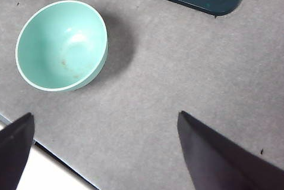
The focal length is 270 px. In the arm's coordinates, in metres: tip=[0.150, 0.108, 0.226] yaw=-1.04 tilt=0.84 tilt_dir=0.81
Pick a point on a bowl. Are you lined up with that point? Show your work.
Bowl: at (62, 46)
Going straight down, the gripper lands at: (160, 155)
Offset right in the image ~ -0.123 m
Offset up in the image ~ 0.146 m
Image right, in the arm's axes = (cos(yaw), sin(yaw)) = (cos(-1.04), sin(-1.04)) = (0.506, -0.862)
Image up, in the arm's axes = (-sin(yaw), cos(yaw)) = (0.862, 0.506)
Move = offset right * image right + offset up * image up = -0.123 * (0.506, -0.862) + 0.146 * (0.862, 0.506) = (0.064, 0.180) m
Goal = tip + move = (0.150, 0.108) + (0.064, 0.180) = (0.214, 0.288) m
Length of the move = sqrt(0.064**2 + 0.180**2) = 0.191 m
Lined up (within 0.02 m)? 0.191 >= 0.02, so no
